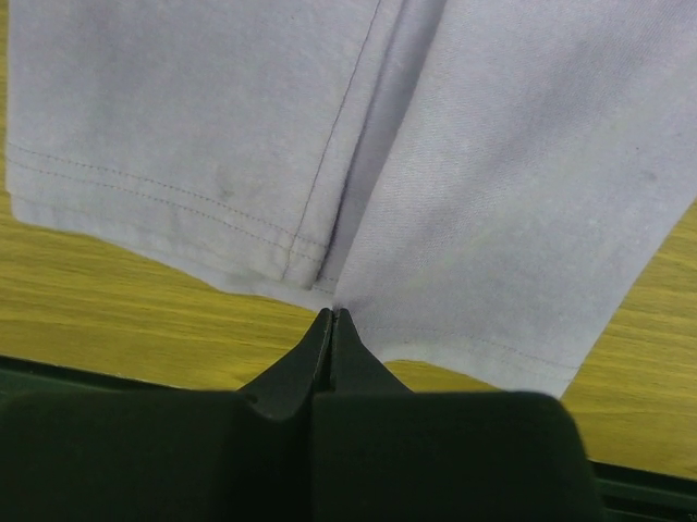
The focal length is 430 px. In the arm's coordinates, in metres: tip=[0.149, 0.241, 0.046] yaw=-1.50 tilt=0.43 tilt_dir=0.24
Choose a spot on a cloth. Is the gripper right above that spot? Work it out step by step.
Cloth: at (463, 173)
Where the gripper would land: (340, 290)
Error right in the picture ≈ 0.043 m
Error up in the picture ≈ 0.046 m
Picture right, in the arm's axes = (cos(yaw), sin(yaw)) = (cos(-1.50), sin(-1.50)) = (0.071, -0.997)
Picture up, in the arm's axes = (-sin(yaw), cos(yaw)) = (0.997, 0.071)
Move = error right × picture right + error up × picture up = 0.043 × (0.071, -0.997) + 0.046 × (0.997, 0.071) = (0.049, -0.040) m
Goal = tip + move = (0.149, 0.241) + (0.049, -0.040) = (0.198, 0.201) m
Distance to move = √(0.049² + (-0.040)²) = 0.063 m
Lined up (within 0.02 m)? 0.063 ≥ 0.02, so no
